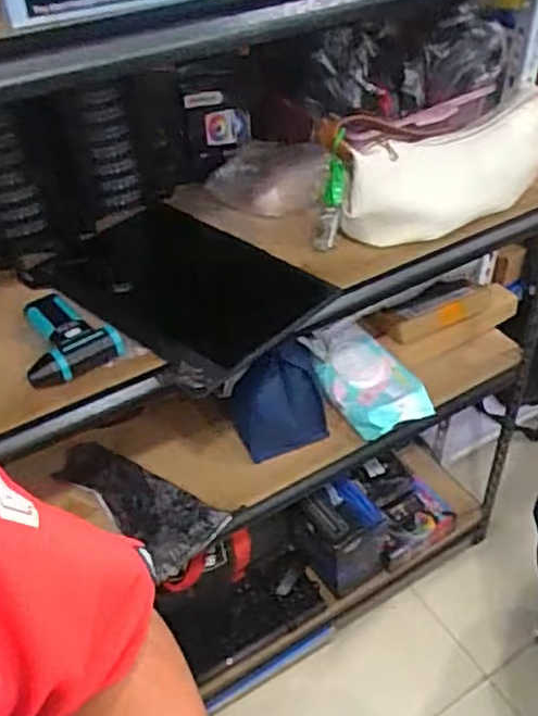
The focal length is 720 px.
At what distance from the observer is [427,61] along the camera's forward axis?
3.660ft

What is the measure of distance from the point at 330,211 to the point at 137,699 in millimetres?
736

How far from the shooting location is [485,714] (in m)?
1.463

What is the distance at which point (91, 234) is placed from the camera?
1099mm

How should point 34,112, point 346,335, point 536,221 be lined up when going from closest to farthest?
point 34,112 → point 536,221 → point 346,335

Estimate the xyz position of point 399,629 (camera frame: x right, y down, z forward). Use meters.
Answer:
(0.300, 0.622, 1.642)

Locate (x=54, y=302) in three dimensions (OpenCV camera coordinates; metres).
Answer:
(-0.269, -0.070, 0.925)

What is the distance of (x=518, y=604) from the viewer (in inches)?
63.50

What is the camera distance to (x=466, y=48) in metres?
1.138

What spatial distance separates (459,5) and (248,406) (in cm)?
72.7

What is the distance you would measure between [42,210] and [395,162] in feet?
1.644

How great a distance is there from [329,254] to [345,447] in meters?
0.362

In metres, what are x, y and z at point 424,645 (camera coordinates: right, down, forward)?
(0.349, 0.644, 1.602)

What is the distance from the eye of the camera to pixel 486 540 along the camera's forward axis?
1.769 meters

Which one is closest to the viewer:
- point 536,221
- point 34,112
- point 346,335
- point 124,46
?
point 124,46

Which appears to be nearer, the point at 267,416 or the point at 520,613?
the point at 267,416

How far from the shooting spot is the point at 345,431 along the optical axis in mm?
1235

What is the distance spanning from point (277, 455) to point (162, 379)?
1.250ft

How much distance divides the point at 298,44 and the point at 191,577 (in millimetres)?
1007

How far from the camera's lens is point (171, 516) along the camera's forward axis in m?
1.124

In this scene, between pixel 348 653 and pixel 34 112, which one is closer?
pixel 34 112

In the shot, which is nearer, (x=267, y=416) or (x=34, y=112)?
(x=34, y=112)

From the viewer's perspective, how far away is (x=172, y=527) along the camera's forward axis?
43.91 inches
